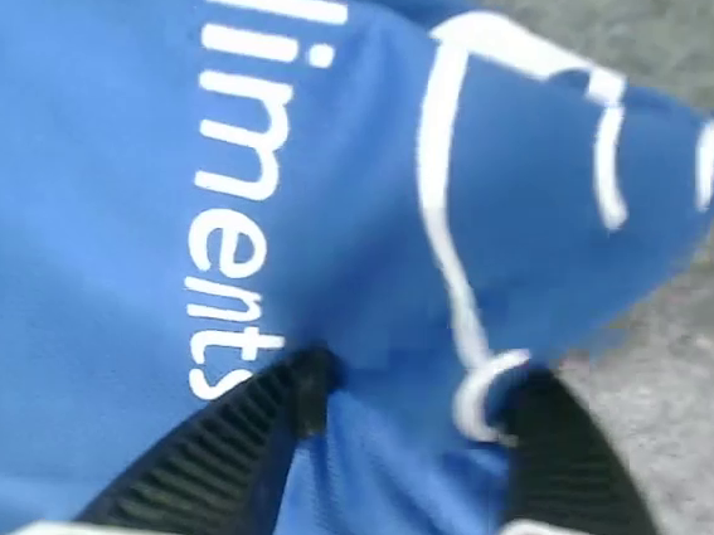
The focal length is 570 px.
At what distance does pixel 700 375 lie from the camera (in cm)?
11.9

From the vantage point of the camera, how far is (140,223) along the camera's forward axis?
121mm

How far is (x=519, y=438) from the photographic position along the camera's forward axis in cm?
9.8

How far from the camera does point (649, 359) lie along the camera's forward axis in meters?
0.118

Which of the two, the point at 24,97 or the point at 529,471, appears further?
the point at 24,97

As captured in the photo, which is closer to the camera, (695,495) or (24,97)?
(24,97)

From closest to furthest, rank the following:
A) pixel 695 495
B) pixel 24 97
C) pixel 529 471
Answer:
pixel 529 471 → pixel 24 97 → pixel 695 495

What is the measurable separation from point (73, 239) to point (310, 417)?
6.3 centimetres

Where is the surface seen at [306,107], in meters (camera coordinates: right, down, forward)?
(-0.010, -0.030, 0.108)

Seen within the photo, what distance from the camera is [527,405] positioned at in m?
0.108

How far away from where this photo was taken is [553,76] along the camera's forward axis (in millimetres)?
97

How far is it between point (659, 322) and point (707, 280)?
0.012 metres

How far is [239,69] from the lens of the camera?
107mm

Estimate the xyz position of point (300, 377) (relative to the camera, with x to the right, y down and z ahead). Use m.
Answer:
(-0.012, 0.023, 0.119)

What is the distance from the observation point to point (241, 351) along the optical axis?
5.16 inches

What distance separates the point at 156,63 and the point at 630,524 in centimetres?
11.0

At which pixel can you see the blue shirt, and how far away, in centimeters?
(108, 218), 12.1 centimeters

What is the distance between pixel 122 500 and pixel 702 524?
5.15 inches
